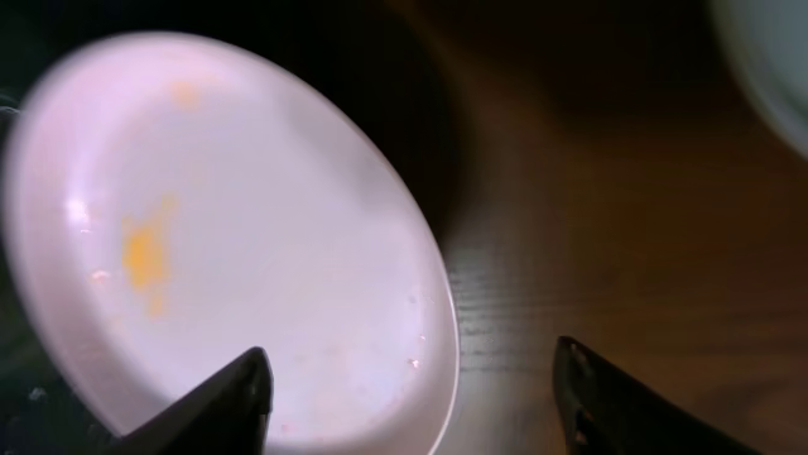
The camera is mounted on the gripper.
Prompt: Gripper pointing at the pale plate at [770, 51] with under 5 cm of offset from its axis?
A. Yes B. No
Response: B. No

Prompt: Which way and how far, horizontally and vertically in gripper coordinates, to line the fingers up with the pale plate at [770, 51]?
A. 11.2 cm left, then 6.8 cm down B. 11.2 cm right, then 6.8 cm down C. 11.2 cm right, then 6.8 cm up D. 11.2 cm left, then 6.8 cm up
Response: C. 11.2 cm right, then 6.8 cm up

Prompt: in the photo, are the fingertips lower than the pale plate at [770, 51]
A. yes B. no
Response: A. yes

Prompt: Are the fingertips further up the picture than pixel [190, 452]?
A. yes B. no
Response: A. yes

